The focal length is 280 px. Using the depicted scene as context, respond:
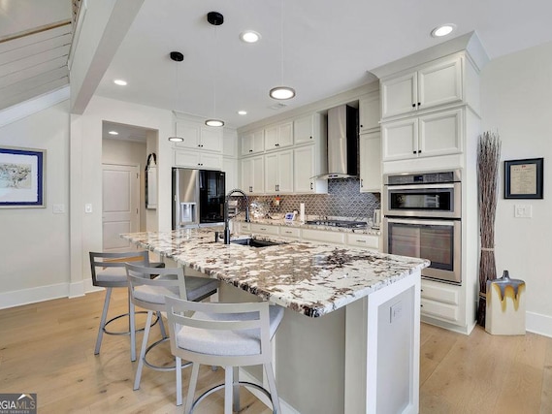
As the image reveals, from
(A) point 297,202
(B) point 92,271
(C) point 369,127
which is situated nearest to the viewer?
(B) point 92,271

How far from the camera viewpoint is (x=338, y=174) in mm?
3887

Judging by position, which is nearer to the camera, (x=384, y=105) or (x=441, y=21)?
(x=441, y=21)

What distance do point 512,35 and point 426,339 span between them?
2.75 m

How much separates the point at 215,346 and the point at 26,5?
17.0 ft

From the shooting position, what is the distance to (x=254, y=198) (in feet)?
19.2

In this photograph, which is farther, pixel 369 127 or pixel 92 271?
pixel 369 127

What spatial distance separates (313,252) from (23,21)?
492cm

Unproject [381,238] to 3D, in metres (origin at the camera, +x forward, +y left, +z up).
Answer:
(3.11, -1.18, -0.36)

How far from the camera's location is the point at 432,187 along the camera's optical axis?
8.81ft

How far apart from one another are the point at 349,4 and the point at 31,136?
381 centimetres

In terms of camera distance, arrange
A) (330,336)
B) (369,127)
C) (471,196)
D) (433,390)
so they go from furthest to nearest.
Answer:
(369,127) → (471,196) → (433,390) → (330,336)

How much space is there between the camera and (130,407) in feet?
5.68

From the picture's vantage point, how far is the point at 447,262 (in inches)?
103

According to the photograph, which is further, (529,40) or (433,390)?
(529,40)

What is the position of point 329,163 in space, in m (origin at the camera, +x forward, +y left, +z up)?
(4.03, -0.77, 0.63)

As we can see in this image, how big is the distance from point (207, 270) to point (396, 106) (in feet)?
8.48

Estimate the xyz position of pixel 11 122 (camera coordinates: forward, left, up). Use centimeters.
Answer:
(337, 305, 97)

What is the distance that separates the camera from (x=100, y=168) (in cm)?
397

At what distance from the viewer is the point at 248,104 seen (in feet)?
13.8

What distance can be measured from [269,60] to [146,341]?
2.68 metres

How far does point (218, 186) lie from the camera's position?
5179mm

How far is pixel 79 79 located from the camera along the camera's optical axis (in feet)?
9.05
